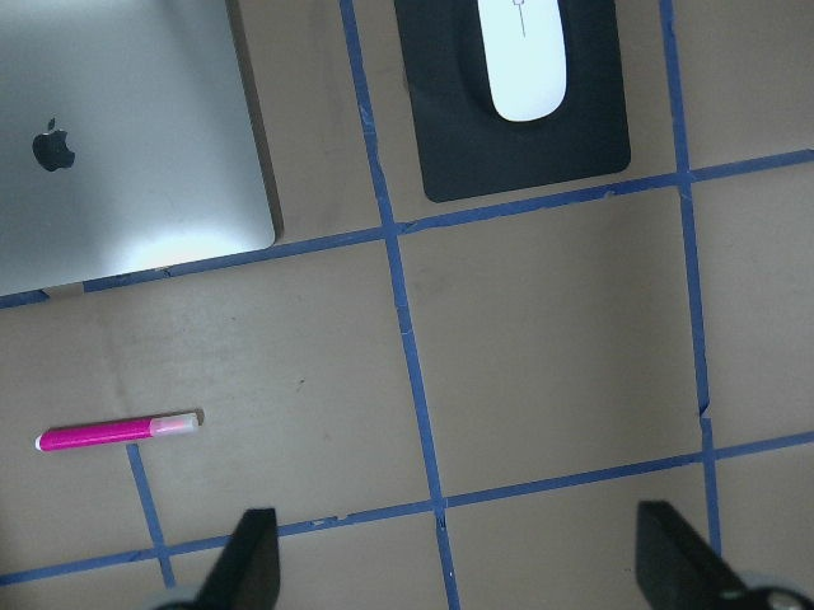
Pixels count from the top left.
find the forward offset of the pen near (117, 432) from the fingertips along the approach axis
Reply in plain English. Measured along the approach axis, the fingertips are short of the pen near (117, 432) by 32.3 cm.
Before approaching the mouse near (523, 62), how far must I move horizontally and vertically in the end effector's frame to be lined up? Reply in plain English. To center the mouse near (523, 62) on the tool axis, the gripper moves 7.3 cm to the right and 20.7 cm up.
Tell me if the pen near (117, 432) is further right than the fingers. no
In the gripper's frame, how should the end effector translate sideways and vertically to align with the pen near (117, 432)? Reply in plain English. In gripper coordinates, pointing the fingers straight at the pen near (117, 432) calls for a shift of 25.6 cm to the left and 8.5 cm down.
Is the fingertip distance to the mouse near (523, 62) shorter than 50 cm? yes
